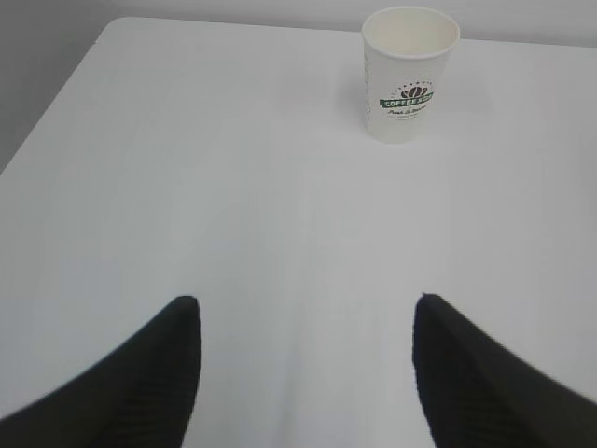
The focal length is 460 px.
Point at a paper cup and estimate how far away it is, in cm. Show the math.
Pixel: (411, 41)
Endpoints: (365, 56), (435, 87)
Size in pixels = √((435 - 365)² + (87 - 56)²) = 77 px
True size ≈ 7.3 cm
Distance = focal length · true size / size in pixels = 460 · 7.3 / 77 = 43.6 cm
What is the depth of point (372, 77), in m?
0.439
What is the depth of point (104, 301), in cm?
38.2
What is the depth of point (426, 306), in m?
0.109
